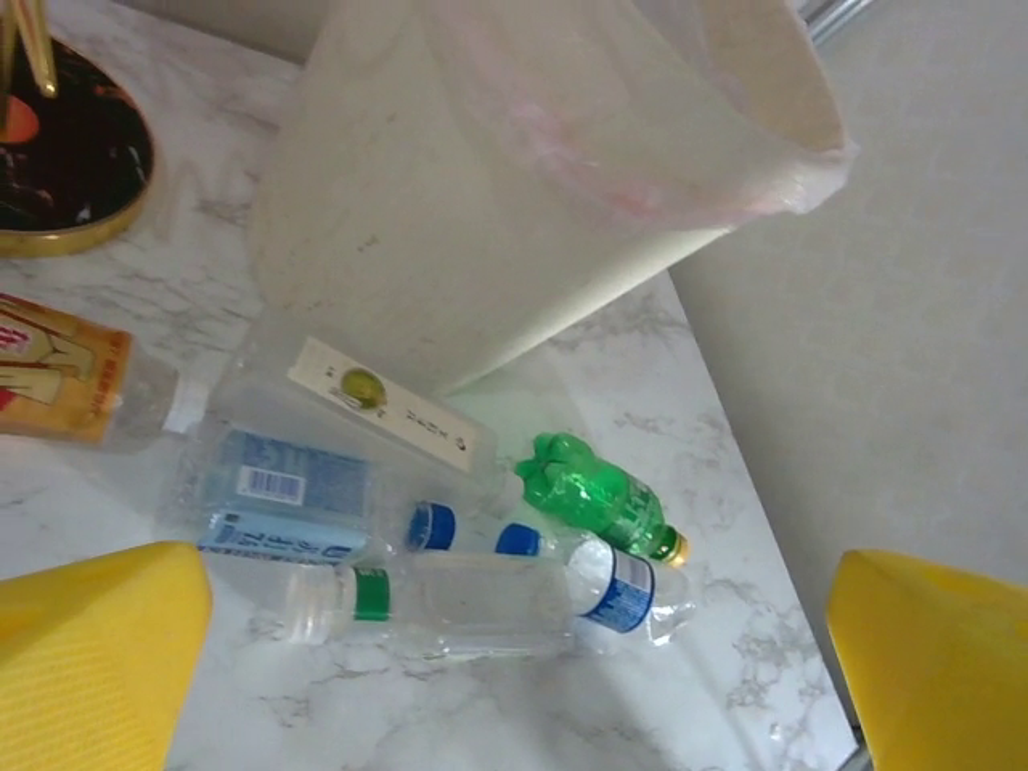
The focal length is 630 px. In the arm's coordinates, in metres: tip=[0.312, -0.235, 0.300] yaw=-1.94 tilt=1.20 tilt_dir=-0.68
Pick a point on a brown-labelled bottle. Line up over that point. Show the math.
Brown-labelled bottle: at (57, 373)
Where the gripper would land: (131, 710)
Gap right in the image ≈ -0.081 m
Gap up in the image ≈ 0.122 m
Image right, in the arm's axes = (cos(yaw), sin(yaw)) = (cos(-1.94), sin(-1.94)) = (-0.361, -0.933)
Image up, in the arm's axes = (-sin(yaw), cos(yaw)) = (0.933, -0.361)
Move = gap right × image right + gap up × image up = -0.081 × (-0.361, -0.933) + 0.122 × (0.933, -0.361) = (0.143, 0.032) m
Target = tip + move = (0.312, -0.235) + (0.143, 0.032) = (0.455, -0.203) m
Length of the move = √(0.143² + 0.032²) = 0.147 m
Lined up before the move (within 0.02 m)? 0.147 ≥ 0.02, so no
